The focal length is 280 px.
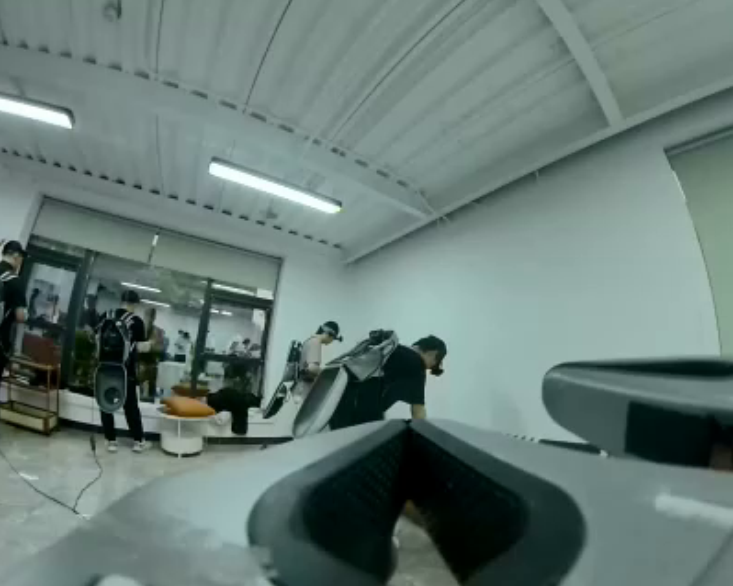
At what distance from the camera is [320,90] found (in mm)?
1566

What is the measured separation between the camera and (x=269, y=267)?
380.6 centimetres

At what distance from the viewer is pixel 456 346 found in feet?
7.38

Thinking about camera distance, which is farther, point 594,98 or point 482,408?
point 482,408

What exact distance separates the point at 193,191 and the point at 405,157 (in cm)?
243.2

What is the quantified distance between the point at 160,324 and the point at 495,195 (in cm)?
393.4

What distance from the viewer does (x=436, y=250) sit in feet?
8.74

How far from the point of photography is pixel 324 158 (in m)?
2.07

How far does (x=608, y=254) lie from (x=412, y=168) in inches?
65.75

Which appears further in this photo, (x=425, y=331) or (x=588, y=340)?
(x=425, y=331)

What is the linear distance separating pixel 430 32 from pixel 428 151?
97.9 centimetres

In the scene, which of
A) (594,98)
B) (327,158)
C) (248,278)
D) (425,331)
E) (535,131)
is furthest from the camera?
(248,278)

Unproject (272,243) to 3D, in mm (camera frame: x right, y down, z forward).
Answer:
(-1282, -665, 3695)

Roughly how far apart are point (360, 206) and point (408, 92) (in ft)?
4.91

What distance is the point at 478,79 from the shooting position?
1330mm

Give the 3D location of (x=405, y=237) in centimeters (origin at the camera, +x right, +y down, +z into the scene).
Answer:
(44.1, -63.9, 314.3)

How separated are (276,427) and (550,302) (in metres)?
3.35

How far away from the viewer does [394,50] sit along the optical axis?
124.1 cm

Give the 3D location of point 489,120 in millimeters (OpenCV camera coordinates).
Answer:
(832, -1205, 1607)

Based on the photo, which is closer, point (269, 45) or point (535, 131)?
point (269, 45)

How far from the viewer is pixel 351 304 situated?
3913 mm

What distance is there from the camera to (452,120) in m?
1.68

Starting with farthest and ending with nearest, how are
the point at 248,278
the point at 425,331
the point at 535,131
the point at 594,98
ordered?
the point at 248,278 > the point at 425,331 > the point at 535,131 > the point at 594,98
